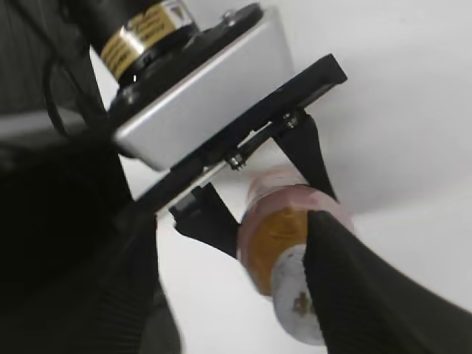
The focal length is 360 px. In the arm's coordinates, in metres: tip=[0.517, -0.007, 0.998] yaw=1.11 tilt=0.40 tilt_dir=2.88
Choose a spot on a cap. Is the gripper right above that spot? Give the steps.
Cap: at (299, 304)
Spot straight below the gripper: (242, 210)
Error right in the image ≈ 0.021 m
Error up in the image ≈ -0.021 m
Image right, in the arm's axes = (cos(yaw), sin(yaw)) = (cos(1.11), sin(1.11)) = (0.445, 0.896)
Image up, in the arm's axes = (-sin(yaw), cos(yaw)) = (-0.896, 0.445)
Move = error right × image right + error up × image up = 0.021 × (0.445, 0.896) + (-0.021) × (-0.896, 0.445) = (0.028, 0.009) m
New position = tip + move = (0.517, -0.007) + (0.028, 0.009) = (0.545, 0.002) m
Distance to move = √(0.028² + 0.009²) = 0.029 m
Lined up (within 0.02 m)? 0.029 ≥ 0.02, so no
